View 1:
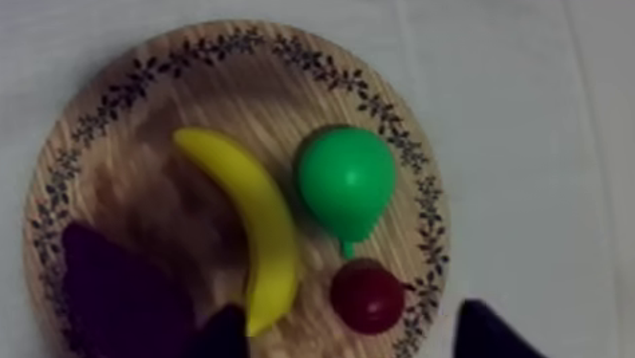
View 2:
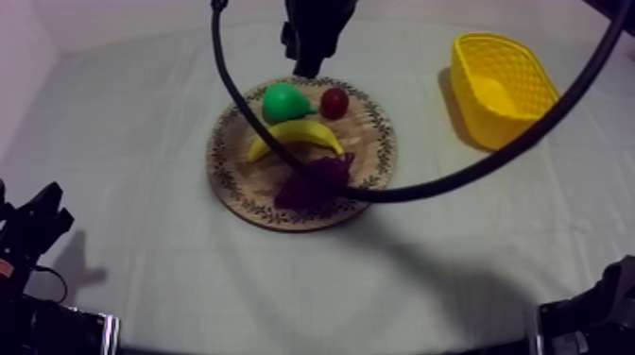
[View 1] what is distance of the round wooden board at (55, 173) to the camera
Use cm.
28.6
